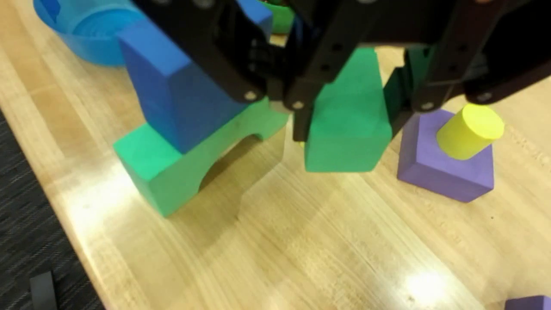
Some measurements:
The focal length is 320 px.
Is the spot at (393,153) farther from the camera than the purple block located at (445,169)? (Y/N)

Y

